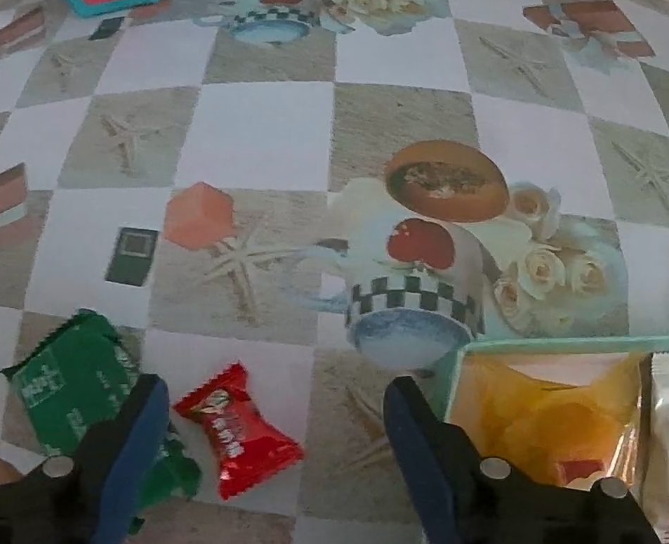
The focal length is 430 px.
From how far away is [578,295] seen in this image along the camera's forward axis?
0.16 meters

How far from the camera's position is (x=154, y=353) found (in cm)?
15.2

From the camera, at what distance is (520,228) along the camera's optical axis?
168mm

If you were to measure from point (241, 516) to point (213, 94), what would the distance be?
18.7 cm

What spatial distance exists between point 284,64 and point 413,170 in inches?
3.43

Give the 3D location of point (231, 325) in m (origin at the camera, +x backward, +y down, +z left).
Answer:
(-0.156, 0.020, 0.038)

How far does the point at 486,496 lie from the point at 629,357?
88 mm

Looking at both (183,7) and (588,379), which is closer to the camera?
(588,379)

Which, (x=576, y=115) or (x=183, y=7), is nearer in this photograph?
(x=576, y=115)

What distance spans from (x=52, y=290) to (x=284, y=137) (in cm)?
12.5

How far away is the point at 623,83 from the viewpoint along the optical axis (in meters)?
0.20

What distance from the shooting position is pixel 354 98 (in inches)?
7.50

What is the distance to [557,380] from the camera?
0.392 feet

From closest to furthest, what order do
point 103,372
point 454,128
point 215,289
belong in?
point 103,372 → point 215,289 → point 454,128

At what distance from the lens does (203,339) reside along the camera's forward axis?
154mm

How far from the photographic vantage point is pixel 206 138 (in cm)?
18.4

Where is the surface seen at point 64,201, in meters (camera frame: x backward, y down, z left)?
(-0.175, -0.034, 0.128)

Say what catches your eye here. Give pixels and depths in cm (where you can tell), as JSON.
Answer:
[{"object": "bench", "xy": [265, 124], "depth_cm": 18.6}, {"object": "green pack", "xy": [74, 390], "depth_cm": 12.3}, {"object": "red candy", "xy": [238, 430], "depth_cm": 12.7}, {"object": "clear bin", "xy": [615, 346]}, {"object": "box", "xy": [468, 355], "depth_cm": 12.3}]
